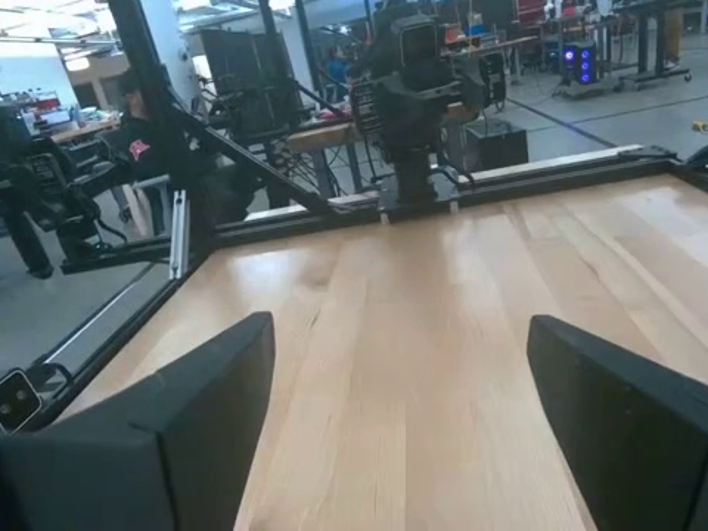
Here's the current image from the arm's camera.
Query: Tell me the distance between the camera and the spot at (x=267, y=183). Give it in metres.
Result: Approx. 0.763 m.
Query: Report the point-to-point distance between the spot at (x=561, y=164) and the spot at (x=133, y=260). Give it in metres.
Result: Approx. 0.739 m.
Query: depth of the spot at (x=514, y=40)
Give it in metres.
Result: Approx. 4.649 m.
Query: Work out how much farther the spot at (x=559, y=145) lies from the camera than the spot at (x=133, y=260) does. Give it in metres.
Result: Approx. 2.860 m.
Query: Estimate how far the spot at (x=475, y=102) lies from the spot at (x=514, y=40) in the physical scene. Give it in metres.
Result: Approx. 4.797 m.
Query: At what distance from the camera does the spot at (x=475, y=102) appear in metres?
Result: Approx. 0.544 m.
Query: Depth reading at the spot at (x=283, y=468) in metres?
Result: Approx. 0.330 m.
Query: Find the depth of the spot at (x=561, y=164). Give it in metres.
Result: Approx. 0.781 m.
